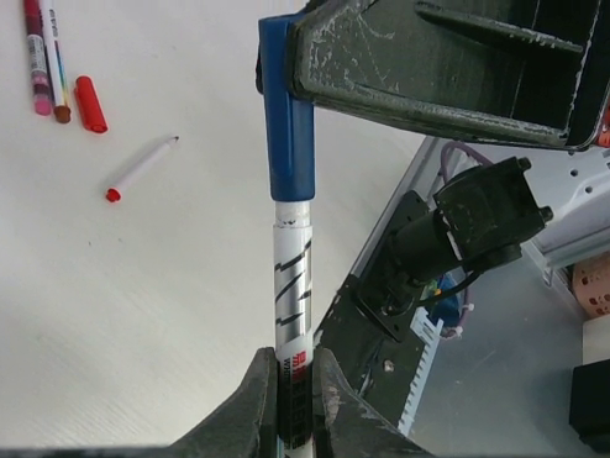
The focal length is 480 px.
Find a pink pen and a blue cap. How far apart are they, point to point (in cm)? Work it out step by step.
Pink pen: at (42, 95), depth ≈ 31.7 cm
Blue cap: at (289, 116), depth ≈ 10.5 cm
Offset across the image ≈ 19.5 cm
Depth offset = 31.7 - 10.5 = 21.2 cm
Straight-line distance = sqrt(offset across the image^2 + depth offset^2) = sqrt(19.5^2 + 21.2^2) = 28.8 cm
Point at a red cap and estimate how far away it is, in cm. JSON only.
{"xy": [89, 105], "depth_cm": 33.5}
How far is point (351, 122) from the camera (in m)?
0.555
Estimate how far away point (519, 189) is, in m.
0.391
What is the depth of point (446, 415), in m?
0.484
